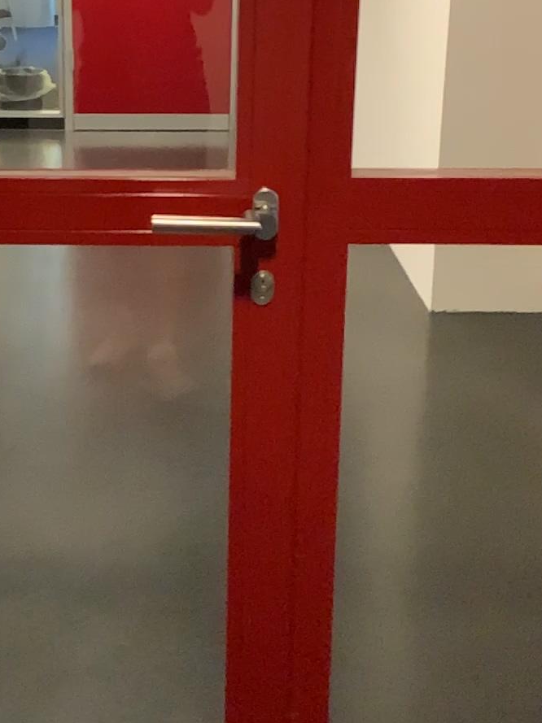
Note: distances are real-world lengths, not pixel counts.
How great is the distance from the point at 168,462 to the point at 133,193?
72.6 inches

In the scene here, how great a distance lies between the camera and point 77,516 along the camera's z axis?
3125 millimetres

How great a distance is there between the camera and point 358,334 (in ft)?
14.0

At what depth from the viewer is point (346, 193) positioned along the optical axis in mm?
1681

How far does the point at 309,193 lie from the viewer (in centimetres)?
167

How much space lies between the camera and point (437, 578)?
293 cm

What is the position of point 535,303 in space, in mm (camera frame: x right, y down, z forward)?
(916, -206, 4598)

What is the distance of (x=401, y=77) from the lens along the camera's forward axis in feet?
14.0

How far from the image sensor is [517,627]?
2.75 metres

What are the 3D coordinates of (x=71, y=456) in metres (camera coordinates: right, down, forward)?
(-0.53, 0.25, 3.44)

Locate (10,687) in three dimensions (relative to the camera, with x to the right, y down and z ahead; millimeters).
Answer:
(-491, 612, 2469)

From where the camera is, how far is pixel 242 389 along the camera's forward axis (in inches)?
70.1

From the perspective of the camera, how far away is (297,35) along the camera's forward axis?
1592mm
